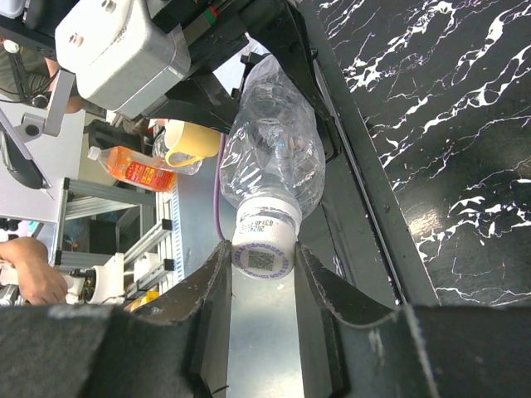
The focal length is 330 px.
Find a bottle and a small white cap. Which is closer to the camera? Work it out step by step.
Bottle: pixel (271, 173), depth: about 16.6 cm
Small white cap: pixel (94, 151), depth: about 76.0 cm
Comparison: 16.6 < 76.0
Answer: bottle
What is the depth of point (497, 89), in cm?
34.5
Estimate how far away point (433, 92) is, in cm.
39.6
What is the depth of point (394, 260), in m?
0.398
